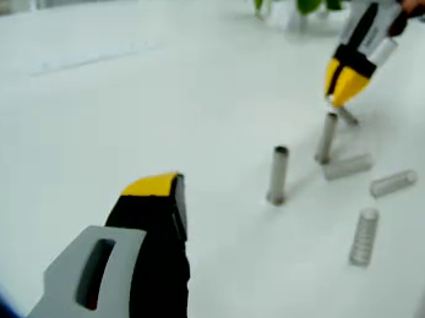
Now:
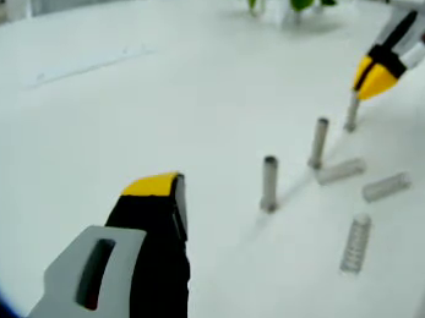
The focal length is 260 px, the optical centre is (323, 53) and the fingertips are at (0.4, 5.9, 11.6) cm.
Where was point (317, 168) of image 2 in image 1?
[325, 163]
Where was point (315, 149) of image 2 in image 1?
[323, 144]
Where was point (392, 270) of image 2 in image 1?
[399, 265]
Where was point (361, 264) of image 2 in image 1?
[369, 258]
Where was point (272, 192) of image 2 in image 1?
[281, 184]
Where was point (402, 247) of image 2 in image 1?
[409, 242]
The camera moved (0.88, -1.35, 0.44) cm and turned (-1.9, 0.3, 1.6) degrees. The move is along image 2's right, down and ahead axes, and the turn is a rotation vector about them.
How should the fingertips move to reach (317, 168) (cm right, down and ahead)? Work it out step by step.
Same point in image 1: (325, 163)
Lens distortion: small
Corrected for the turn = (325, 163) rotated by (1.9, -0.3, -1.6) degrees = (327, 153)
Disparity in y = 153 - 168 = -15 px
Pixels from centre = 153 - 53 = 100 px
Depth = (focal length · move down - pixels from centre · move ahead) / disparity = (260 · (-1.35) - 100 · 0.44) / (-15) = (-351 - 44) / (-15) = -395 / (-15) = 26.3 cm
Right of the camera ≈ -0.6 cm
Down from the camera ≈ 12.4 cm
Offset = (right, down, depth) - fingertips = (-0.6, 12.4, 26.3) - (0.4, 5.9, 11.6) = (-1.0, 6.5, 14.7) cm
Would closing now pinch that exact spot? no
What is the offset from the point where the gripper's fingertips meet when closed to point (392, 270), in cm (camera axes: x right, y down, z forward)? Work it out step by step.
Same point in image 1: (399, 265)
Lens distortion: too large to triangulate
Depth ≈ 14.4 cm
Right of the camera ≈ 5.4 cm
Down from the camera ≈ 16.9 cm
Offset = (right, down, depth) - fingertips = (5.4, 16.9, 14.4) - (0.4, 5.9, 11.6) = (5.0, 11.0, 2.8) cm
Would closing now pinch that exact spot? no
